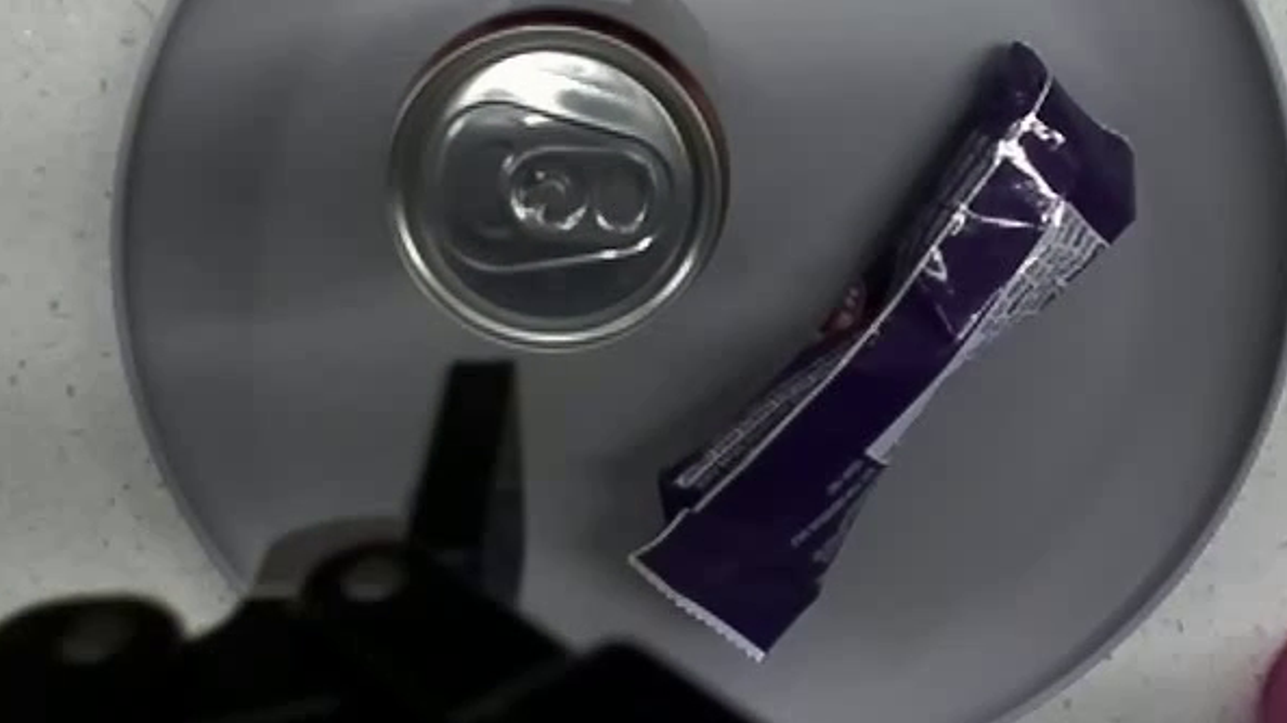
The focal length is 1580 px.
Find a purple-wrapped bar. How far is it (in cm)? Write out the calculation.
Pixel: (1025, 208)
Edges: (687, 611), (1084, 113)
Size in pixels = √((1084 - 687)² + (611 - 113)²) = 637 px
True size ≈ 14.3 cm
Depth = focal length × true size / size in pixels = 1580 × 14.3 / 637 = 35.5 cm
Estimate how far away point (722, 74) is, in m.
0.354
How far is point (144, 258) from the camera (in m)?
0.355
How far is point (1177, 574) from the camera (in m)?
0.374
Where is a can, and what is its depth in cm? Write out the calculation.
Pixel: (562, 176)
Edges: (503, 3), (604, 341)
Size in pixels = √((604 - 503)² + (341 - 3)²) = 353 px
True size ≈ 5.7 cm
Depth = focal length × true size / size in pixels = 1580 × 5.7 / 353 = 25.5 cm
